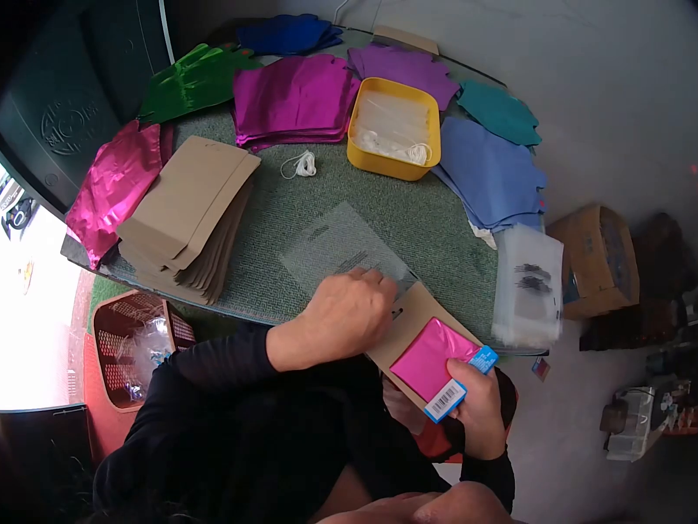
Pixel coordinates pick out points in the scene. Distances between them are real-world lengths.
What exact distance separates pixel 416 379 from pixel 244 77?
55.0cm

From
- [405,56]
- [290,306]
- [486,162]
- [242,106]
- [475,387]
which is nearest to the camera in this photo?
[475,387]

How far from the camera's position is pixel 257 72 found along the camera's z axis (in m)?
0.397

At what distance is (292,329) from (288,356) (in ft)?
0.090

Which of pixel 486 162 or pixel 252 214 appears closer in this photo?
pixel 252 214

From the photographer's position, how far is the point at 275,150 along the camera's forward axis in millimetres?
379

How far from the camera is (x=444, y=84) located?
1.627 feet

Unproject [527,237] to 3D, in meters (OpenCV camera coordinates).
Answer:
(0.307, -0.044, 0.389)

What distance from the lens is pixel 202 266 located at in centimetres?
28.3

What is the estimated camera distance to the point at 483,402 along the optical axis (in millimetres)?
257

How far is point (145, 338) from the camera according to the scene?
2.737 ft

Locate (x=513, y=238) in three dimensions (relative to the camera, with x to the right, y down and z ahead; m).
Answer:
(0.275, -0.041, 0.388)

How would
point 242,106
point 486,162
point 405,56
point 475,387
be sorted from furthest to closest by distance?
point 405,56 > point 486,162 > point 242,106 > point 475,387

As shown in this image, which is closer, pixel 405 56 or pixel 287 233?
pixel 287 233

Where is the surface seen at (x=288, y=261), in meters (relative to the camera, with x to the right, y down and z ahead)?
(-0.078, -0.001, 0.338)

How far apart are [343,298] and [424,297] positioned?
12.6 centimetres

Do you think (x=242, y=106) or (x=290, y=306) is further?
(x=242, y=106)

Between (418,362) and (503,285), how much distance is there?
19.5 centimetres

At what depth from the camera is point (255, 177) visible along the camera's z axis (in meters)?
0.357

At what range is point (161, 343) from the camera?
32.40 inches

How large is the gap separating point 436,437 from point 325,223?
642 mm

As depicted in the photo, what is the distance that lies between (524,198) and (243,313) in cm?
50.2

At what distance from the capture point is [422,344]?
0.307 metres
